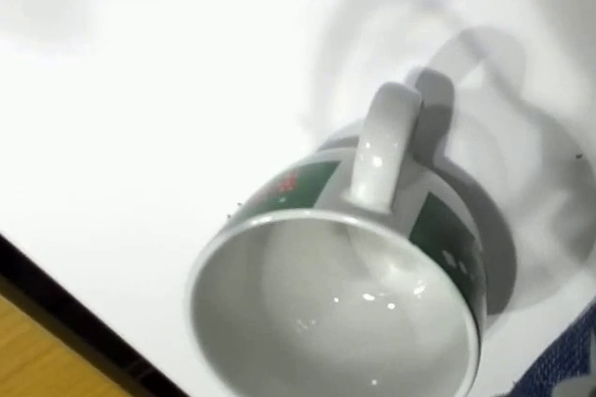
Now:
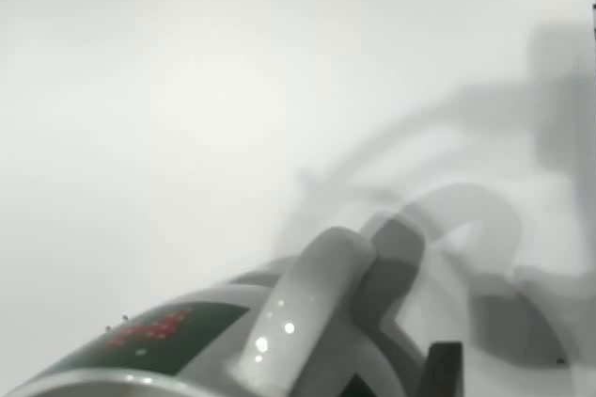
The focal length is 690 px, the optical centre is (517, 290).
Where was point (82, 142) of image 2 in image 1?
[172, 67]
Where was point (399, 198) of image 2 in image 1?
[426, 52]
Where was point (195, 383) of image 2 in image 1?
[326, 210]
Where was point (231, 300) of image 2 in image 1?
[325, 159]
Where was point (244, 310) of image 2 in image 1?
[338, 162]
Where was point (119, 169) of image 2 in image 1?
[206, 83]
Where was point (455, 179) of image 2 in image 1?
[466, 26]
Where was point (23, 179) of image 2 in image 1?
[135, 109]
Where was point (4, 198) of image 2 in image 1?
[125, 128]
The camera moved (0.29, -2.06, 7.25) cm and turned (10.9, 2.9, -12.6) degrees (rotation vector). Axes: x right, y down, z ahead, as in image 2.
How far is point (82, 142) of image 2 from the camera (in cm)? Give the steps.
Same point in image 1: (172, 67)
Lens distortion: small
Without the rotation = (172, 67) rotated by (-10.9, -2.9, 12.6) degrees = (189, 130)
Parallax in x = 189 − 82 = 107 px
Pixels from centre = 189 − 517 = -328 px
Depth = (focal length × move right − pixels from centre × move ahead) ÷ parallax = (690 × 0.29 − (-328) × 7.25) ÷ 107 = (200.1 − (-2378)) ÷ 107 = 2578.1 ÷ 107 = 24.1 cm
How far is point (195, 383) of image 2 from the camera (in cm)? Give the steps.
Same point in image 1: (326, 210)
Lens distortion: small
Without the rotation = (326, 210) rotated by (-10.9, -2.9, 12.6) degrees = (298, 297)
Parallax in x = 298 − 195 = 103 px
Pixels from centre = 298 − 517 = -219 px
Depth = (focal length × move right − pixels from centre × move ahead) ÷ parallax = (690 × 0.29 − (-219) × 7.25) ÷ 103 = (200.1 − (-1587.75)) ÷ 103 = 1787.85 ÷ 103 = 17.4 cm
